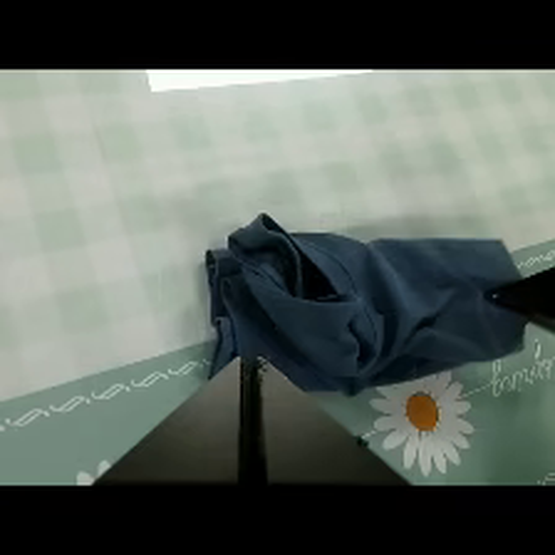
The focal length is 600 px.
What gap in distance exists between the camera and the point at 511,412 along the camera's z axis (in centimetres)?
63.9

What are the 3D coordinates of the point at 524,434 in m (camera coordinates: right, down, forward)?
(0.283, 0.158, 0.636)

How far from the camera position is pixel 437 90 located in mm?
740

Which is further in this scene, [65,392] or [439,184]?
[439,184]

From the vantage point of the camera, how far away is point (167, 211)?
1.865 ft

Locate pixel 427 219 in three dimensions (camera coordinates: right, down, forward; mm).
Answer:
(191, -77, 675)

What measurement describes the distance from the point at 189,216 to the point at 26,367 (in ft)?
0.665

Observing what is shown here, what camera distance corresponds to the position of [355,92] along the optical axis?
0.693 meters

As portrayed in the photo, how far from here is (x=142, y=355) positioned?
0.520 meters

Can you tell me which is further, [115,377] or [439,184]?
[439,184]

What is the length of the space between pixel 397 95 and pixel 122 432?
50.0 centimetres

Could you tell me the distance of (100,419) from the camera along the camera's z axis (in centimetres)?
49.2

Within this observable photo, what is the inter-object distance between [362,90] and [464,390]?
36.0 cm

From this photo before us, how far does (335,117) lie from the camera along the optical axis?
67.3 cm

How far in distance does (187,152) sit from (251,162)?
0.068 meters

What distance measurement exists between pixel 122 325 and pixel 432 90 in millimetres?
485

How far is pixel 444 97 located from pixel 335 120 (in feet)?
0.548

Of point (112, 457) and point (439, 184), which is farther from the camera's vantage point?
point (439, 184)

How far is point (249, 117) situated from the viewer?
0.632 metres

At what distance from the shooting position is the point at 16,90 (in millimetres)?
552

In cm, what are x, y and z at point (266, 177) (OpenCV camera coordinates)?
(0.8, -11.4, 61.8)
